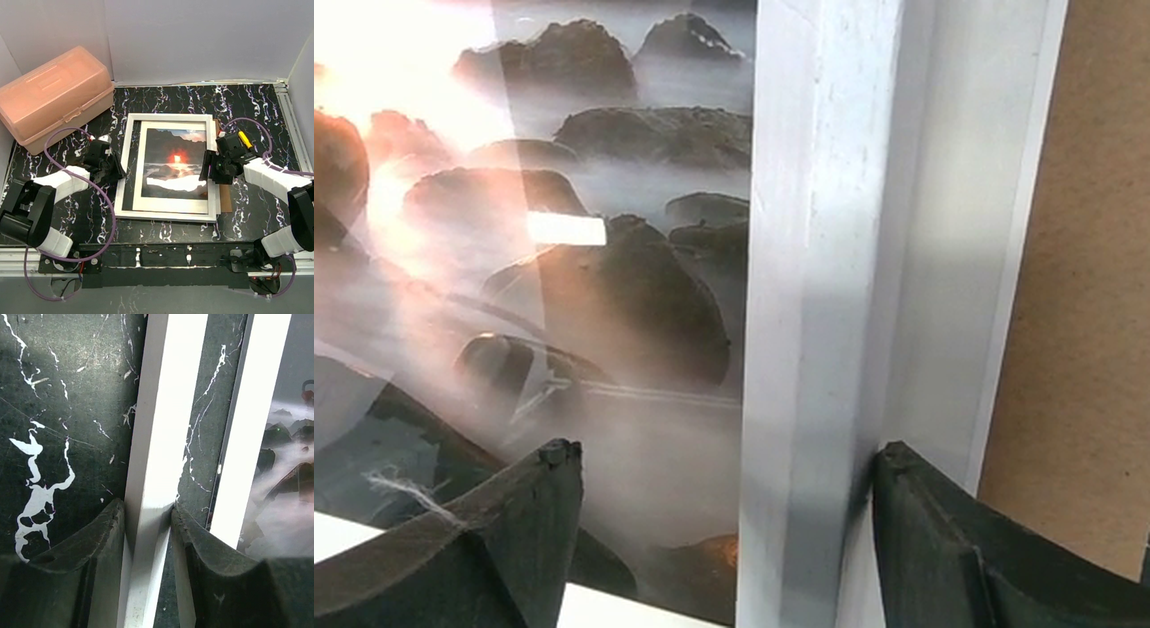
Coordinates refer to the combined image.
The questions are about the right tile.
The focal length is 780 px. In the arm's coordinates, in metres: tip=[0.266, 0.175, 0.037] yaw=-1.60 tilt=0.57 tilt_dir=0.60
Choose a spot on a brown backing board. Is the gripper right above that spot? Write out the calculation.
Brown backing board: at (1129, 251)
Spot straight below the gripper: (726, 450)
Offset right in the image ~ 0.067 m
Offset up in the image ~ 0.041 m
Image right, in the arm's axes = (cos(yaw), sin(yaw)) = (cos(-1.60), sin(-1.60)) = (-0.029, -1.000)
Image up, in the arm's axes = (-sin(yaw), cos(yaw)) = (1.000, -0.029)
Move = offset right * image right + offset up * image up = 0.067 * (-0.029, -1.000) + 0.041 * (1.000, -0.029) = (0.039, -0.068) m
Target = tip + move = (0.266, 0.175) + (0.039, -0.068) = (0.305, 0.107) m
Length of the move = sqrt(0.039**2 + (-0.068)**2) = 0.078 m
Lined up (within 0.02 m)? 0.078 >= 0.02, so no
